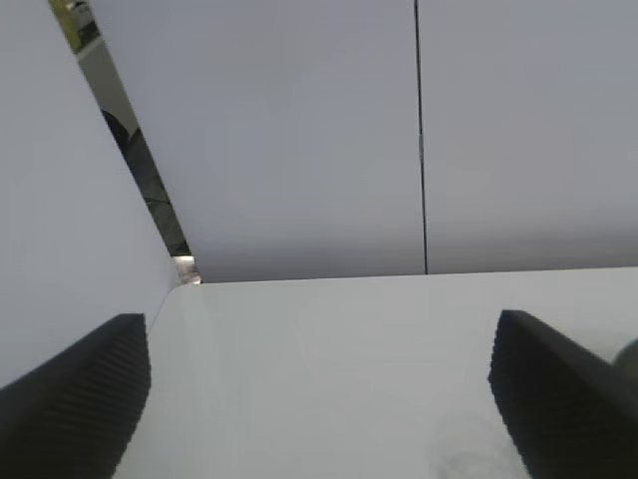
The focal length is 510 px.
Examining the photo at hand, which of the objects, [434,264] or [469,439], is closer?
[469,439]

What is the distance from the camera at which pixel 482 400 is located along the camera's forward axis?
0.595m

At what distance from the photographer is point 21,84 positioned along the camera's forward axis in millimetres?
560

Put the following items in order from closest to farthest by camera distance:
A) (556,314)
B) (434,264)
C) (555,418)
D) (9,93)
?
(555,418) < (9,93) < (556,314) < (434,264)

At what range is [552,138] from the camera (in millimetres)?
695

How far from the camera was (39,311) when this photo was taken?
0.565 m

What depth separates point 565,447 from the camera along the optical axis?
91 millimetres

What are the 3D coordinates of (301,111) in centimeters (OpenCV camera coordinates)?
(-3.6, -15.5, 69.7)

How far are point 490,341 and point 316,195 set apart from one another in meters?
0.322

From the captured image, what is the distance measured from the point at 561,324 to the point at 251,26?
0.540 metres

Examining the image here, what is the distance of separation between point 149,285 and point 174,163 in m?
0.189

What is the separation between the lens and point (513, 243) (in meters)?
0.813

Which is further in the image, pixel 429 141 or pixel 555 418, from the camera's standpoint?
pixel 429 141

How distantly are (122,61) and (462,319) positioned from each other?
56.0cm

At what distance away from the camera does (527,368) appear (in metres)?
0.104

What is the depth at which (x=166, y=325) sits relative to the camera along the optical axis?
746 millimetres

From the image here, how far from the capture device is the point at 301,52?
645mm

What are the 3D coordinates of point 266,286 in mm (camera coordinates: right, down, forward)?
(-93, 92, 781)

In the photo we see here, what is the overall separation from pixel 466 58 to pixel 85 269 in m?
0.537

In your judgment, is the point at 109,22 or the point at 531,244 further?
the point at 531,244

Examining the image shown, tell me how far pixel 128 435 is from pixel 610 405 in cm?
9.3

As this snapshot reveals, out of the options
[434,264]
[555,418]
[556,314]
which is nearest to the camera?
[555,418]

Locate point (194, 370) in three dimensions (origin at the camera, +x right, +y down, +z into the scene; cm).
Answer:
(-17.4, 18.9, 67.6)
